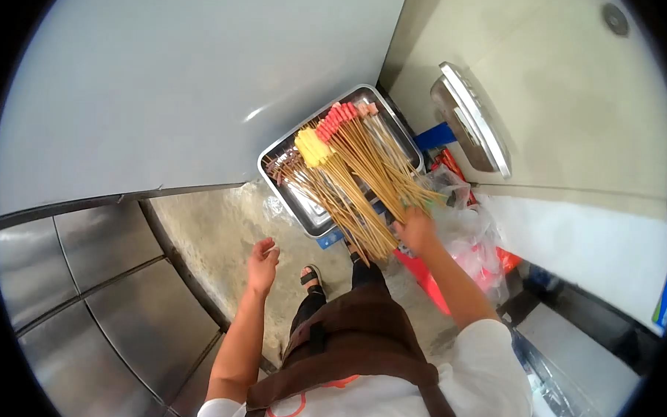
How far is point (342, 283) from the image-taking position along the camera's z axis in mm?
1285

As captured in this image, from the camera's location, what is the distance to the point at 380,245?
0.583 meters

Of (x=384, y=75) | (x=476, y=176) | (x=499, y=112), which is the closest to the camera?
(x=499, y=112)

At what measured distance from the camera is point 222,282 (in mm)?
1232

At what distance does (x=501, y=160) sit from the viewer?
0.315 meters

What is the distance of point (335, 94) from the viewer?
616 mm

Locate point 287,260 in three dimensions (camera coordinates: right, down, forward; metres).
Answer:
(-0.267, 0.301, 1.281)

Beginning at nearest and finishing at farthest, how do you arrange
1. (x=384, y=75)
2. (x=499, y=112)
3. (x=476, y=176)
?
1. (x=499, y=112)
2. (x=476, y=176)
3. (x=384, y=75)

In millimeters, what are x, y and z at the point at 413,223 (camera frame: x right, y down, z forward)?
(180, 34, 495)

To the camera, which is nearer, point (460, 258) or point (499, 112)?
point (499, 112)

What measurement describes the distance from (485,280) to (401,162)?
622mm

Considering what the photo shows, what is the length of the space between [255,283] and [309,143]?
0.351 m

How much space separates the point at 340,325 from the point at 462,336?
0.868 feet

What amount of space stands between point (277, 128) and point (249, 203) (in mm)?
604

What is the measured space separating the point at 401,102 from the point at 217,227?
119.8 cm

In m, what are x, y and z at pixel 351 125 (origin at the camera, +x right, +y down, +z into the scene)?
(0.041, -0.195, 0.515)

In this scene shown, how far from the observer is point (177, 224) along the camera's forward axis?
1220 millimetres

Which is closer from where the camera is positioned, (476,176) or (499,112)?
(499,112)

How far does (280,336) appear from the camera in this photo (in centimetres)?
128.1

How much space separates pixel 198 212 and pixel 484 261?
4.868 ft

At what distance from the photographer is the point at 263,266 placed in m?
0.423

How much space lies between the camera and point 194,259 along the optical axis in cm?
122.1
